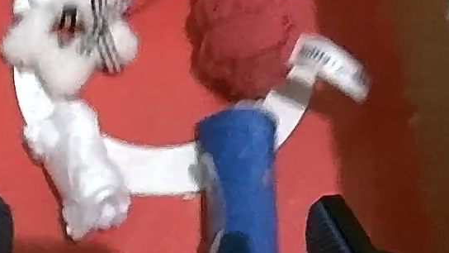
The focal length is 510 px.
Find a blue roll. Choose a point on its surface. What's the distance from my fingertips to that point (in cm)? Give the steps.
Where the fingertips would meet: at (160, 211), depth ≈ 12.9 cm
Blue roll: at (235, 141), depth ≈ 18.1 cm
Ahead = object depth - fingertip depth = 18.1 - 12.9 = 5.2 cm
Right of the fingertips ≈ 2.7 cm
Down from the fingertips ≈ -1.1 cm
Total distance = √(ahead² + right² + down²) = √(5.2² + 2.7² + (-1.1)²) = 6.0 cm
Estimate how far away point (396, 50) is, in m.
0.185
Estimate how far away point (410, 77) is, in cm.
17.0
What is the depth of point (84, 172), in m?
0.168
